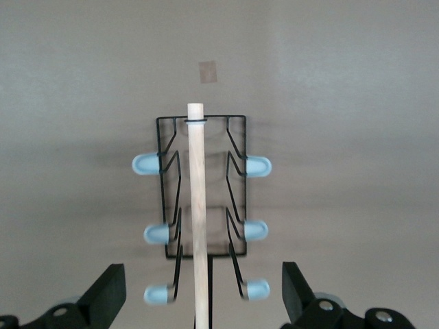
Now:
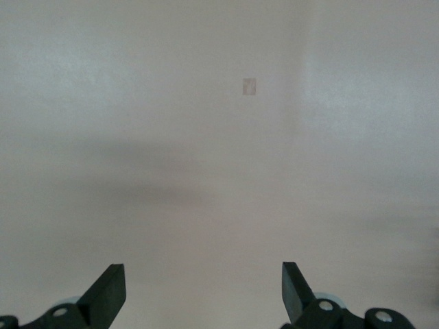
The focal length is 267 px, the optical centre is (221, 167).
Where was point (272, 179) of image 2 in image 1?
[253, 183]
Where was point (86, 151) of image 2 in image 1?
[11, 182]
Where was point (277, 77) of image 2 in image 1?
[241, 55]
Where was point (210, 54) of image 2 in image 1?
[151, 36]
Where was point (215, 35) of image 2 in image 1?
[154, 10]
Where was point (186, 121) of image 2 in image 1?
[135, 127]
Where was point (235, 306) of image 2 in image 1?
out of view
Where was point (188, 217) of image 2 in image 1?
[158, 244]
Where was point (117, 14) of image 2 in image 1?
out of view
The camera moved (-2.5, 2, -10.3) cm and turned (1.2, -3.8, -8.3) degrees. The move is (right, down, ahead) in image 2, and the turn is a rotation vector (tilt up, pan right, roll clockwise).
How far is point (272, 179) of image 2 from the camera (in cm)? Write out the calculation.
Match in image 1: (253, 183)
Lens distortion: small
Corrected for the turn = (253, 183) rotated by (-1.2, 3.8, 8.3) degrees = (268, 195)
Parallax in y = 195 − 179 = 16 px
Pixels from centre = 195 − 167 = 28 px
Depth = (focal length × move down − pixels from centre × move ahead) / parallax = (267 × 2 − 28 × (-10.3)) / 16 = (534 − (-288.4)) / 16 = 822.4 / 16 = 51.4 cm
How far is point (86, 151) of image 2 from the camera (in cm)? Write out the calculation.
Match in image 1: (11, 182)
Lens distortion: small
Corrected for the turn = (11, 182) rotated by (-1.2, 3.8, 8.3) degrees = (38, 159)
Parallax in x = 38 − 86 = -48 px
Pixels from centre = 38 − 221 = -183 px
Depth = (focal length × move right − pixels from centre × move ahead) / parallax = (267 × (-2.5) − (-183) × (-10.3)) / (-48) = (-667.5 − 1884.9) / (-48) = -2552.4 / (-48) = 53.2 cm
